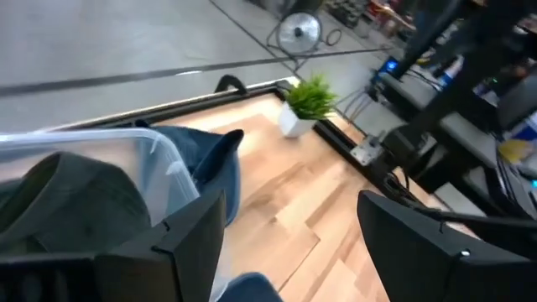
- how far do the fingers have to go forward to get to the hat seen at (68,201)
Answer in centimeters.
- Roughly 12.4 centimeters.
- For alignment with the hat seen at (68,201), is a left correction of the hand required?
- Yes.
